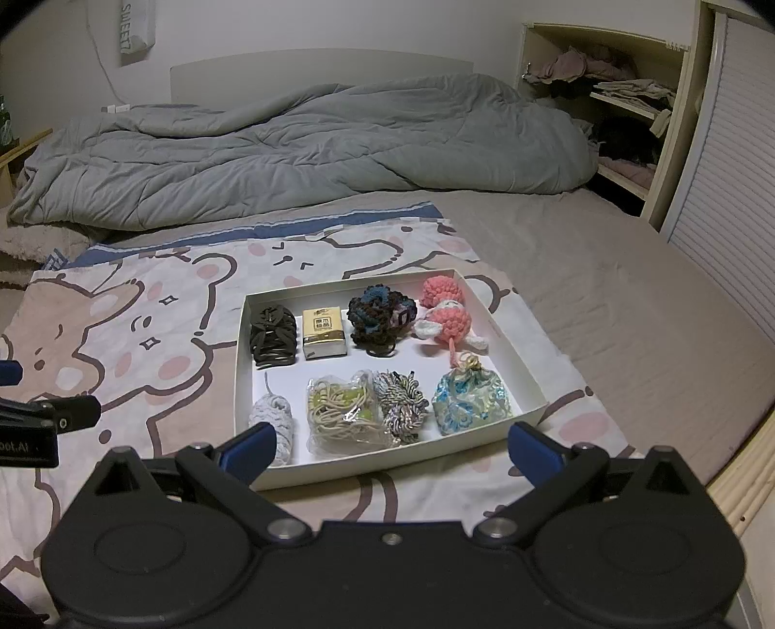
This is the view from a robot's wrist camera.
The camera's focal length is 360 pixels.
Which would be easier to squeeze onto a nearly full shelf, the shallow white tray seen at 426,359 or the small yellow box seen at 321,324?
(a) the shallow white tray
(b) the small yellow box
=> b
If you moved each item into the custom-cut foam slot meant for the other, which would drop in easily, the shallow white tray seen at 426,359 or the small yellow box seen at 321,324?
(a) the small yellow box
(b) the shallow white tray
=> a
